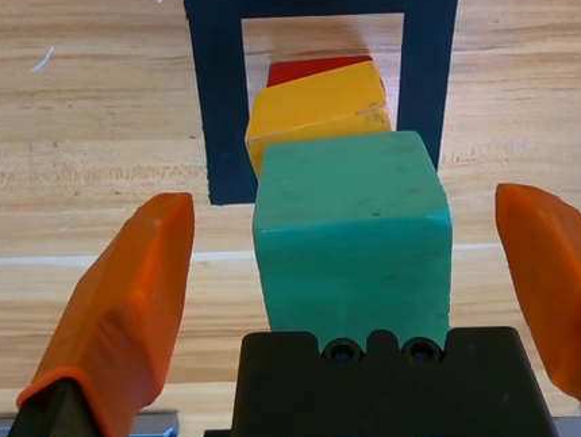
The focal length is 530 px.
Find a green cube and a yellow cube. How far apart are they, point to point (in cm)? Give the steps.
Green cube: at (351, 229), depth: about 10.5 cm
Yellow cube: at (343, 100), depth: about 14.5 cm
Gap in the image plane: about 3.1 cm
Depth gap = 14.5 - 10.5 = 4.0 cm
Straight-line distance = sqrt(gap in the image plane^2 + depth gap^2) = sqrt(3.1^2 + 4.0^2) = 5.1 cm
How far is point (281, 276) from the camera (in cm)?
11.0
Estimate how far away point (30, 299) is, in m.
0.266
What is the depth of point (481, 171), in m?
0.238
